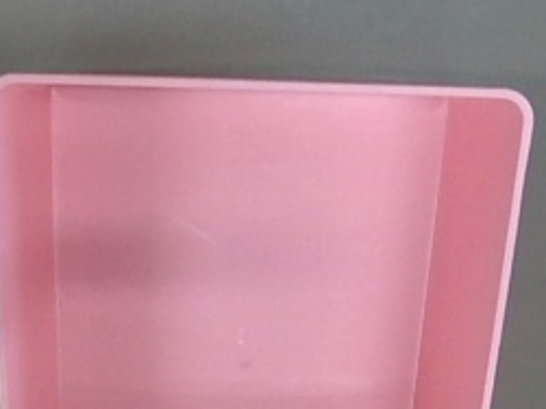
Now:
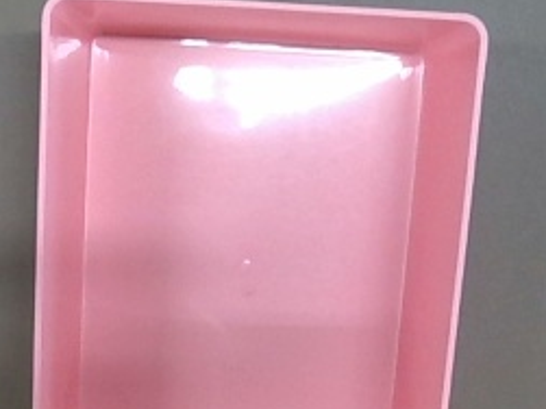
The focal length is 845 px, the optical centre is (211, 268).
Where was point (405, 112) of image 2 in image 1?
[423, 163]
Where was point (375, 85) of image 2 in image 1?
[389, 136]
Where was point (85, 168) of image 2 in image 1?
[53, 235]
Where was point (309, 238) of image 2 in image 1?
[313, 304]
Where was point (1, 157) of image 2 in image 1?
out of view
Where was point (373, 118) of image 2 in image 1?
[385, 170]
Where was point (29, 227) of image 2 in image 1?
out of view
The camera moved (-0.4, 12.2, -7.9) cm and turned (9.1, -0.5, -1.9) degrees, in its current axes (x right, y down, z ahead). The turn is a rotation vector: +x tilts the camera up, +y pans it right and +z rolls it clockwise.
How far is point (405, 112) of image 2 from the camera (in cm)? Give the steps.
Same point in image 1: (423, 163)
Lens distortion: small
Corrected for the turn = (423, 163) rotated by (-9.1, 0.5, 1.9) degrees = (431, 305)
Disparity in y = 305 - 112 = 193 px
Pixels from centre = 305 - 268 = 37 px
Depth = (focal length * move down - pixels from centre * move ahead) / disparity = (845 * 12.2 - 37 * (-7.9)) / 193 = (10309 - (-292.3)) / 193 = 10601.3 / 193 = 54.9 cm
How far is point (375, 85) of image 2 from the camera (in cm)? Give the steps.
Same point in image 1: (389, 136)
Lens distortion: small
Corrected for the turn = (389, 136) rotated by (-9.1, 0.5, 1.9) degrees = (397, 277)
Disparity in y = 277 - 85 = 192 px
Pixels from centre = 277 - 268 = 9 px
Depth = (focal length * move down - pixels from centre * move ahead) / disparity = (845 * 12.2 - 9 * (-7.9)) / 192 = (10309 - (-71.1)) / 192 = 10380.1 / 192 = 54.1 cm
